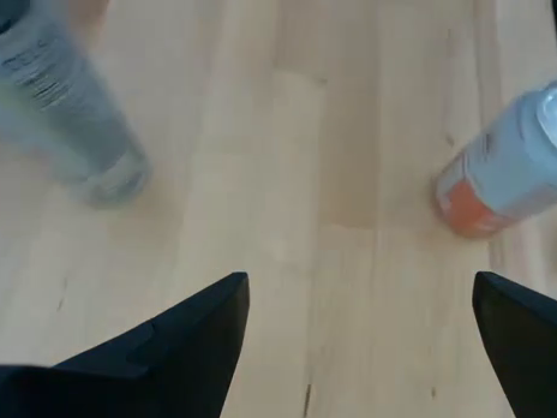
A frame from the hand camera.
For the grey can @ [60, 102] to have a smaller x coordinate than the silver-topped can @ [529, 153], which way must the x-axis increase across the image: left or right?
(a) left (b) right
Answer:
b
Starting at the middle of the photo, does the path to the silver-topped can @ [529, 153] head towards or away from the right border?
(a) towards (b) away from
Answer:
a
